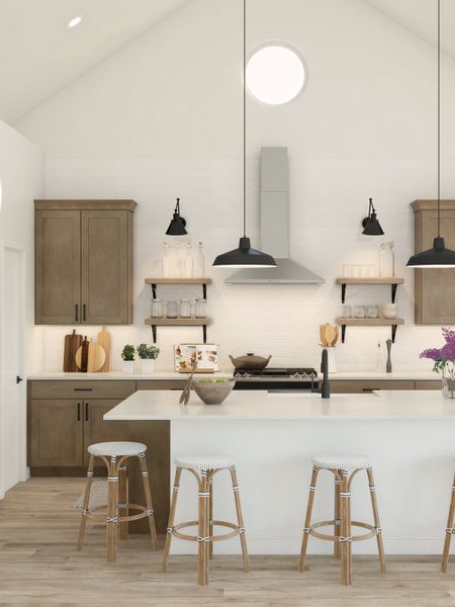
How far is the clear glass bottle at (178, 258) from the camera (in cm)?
733.2
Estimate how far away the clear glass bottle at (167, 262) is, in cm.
731.6
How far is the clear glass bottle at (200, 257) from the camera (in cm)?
734.8
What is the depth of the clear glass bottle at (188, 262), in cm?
729.7
